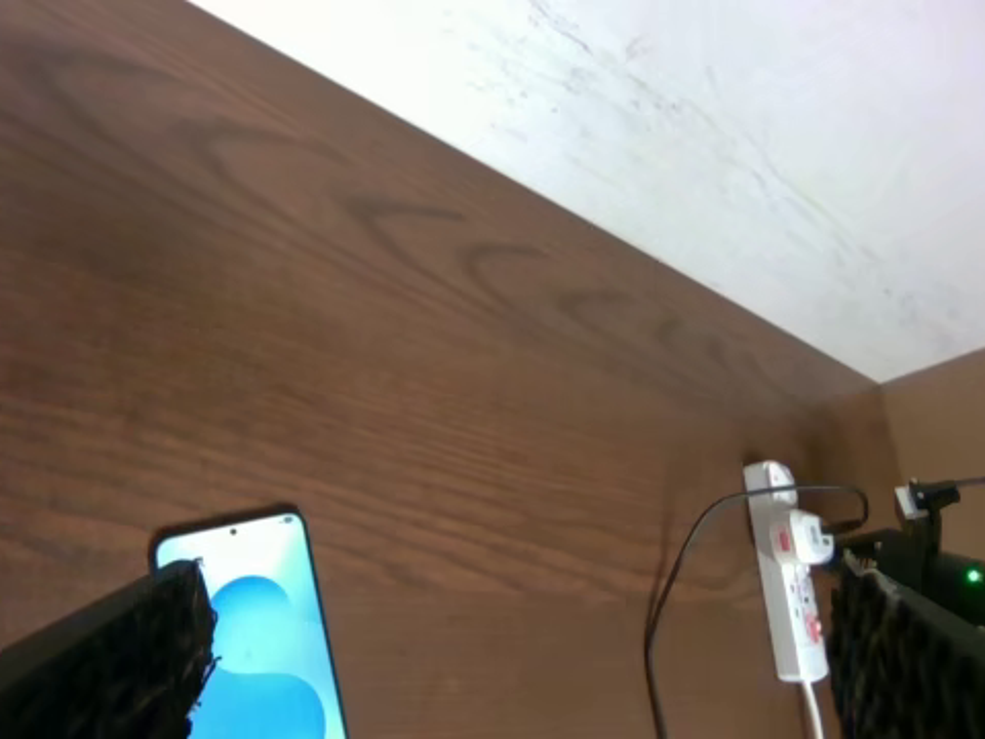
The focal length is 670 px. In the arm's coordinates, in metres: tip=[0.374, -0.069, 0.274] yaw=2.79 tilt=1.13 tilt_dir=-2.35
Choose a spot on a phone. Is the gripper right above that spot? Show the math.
Phone: at (269, 696)
Spot straight below the gripper: (91, 691)
Gap right in the picture ≈ 0.072 m
Gap up in the picture ≈ 0.001 m
Picture right, in the arm's axes = (cos(yaw), sin(yaw)) = (cos(2.79), sin(2.79)) = (-0.939, 0.344)
Picture up, in the arm's axes = (-sin(yaw), cos(yaw)) = (-0.344, -0.939)
Move = gap right × picture right + gap up × picture up = 0.072 × (-0.939, 0.344) + 0.001 × (-0.344, -0.939) = (-0.068, 0.024) m
Goal = tip + move = (0.374, -0.069) + (-0.068, 0.024) = (0.306, -0.045) m
Distance to move = √((-0.068)² + 0.024²) = 0.072 m
Lined up (within 0.02 m)? 0.072 ≥ 0.02, so no
